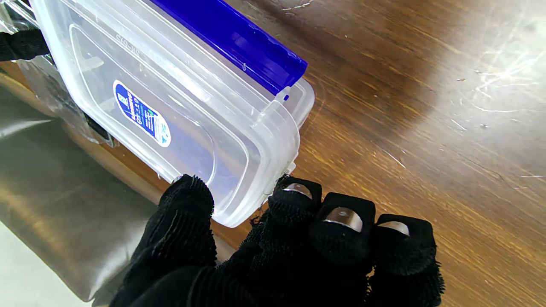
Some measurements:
<question>I want the depth gap: how far behind pixel x=259, y=90 is pixel x=373, y=134?
Options: 9.2 centimeters | 4.3 centimeters</question>
<answer>4.3 centimeters</answer>
<question>Give me the range from the camera to pixel x=356, y=143.
Options: 16.7 centimeters | 80.9 centimeters | 36.8 centimeters | 7.6 centimeters</question>
<answer>16.7 centimeters</answer>
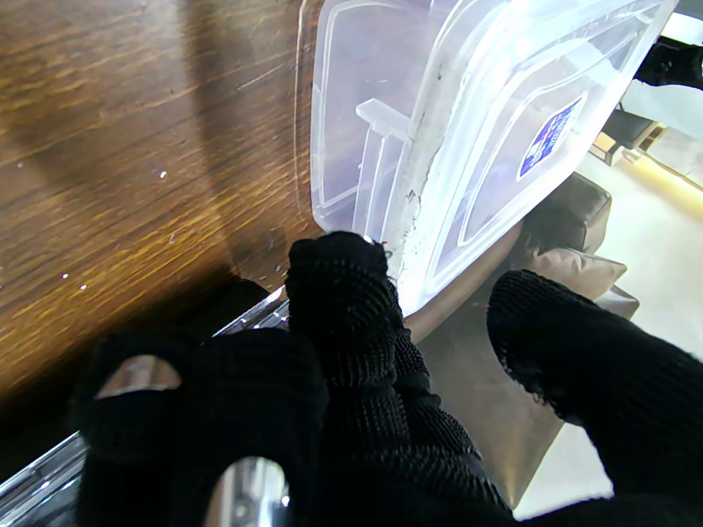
<question>I want the depth gap: how far behind pixel x=127, y=199 is pixel x=639, y=241?
Options: 32.2 centimeters | 11.0 centimeters | 18.8 centimeters | 55.3 centimeters</question>
<answer>55.3 centimeters</answer>
<question>Give me the range from the camera to pixel x=303, y=230.
Options: 90.1 centimeters | 10.9 centimeters | 44.6 centimeters | 22.0 centimeters</question>
<answer>22.0 centimeters</answer>
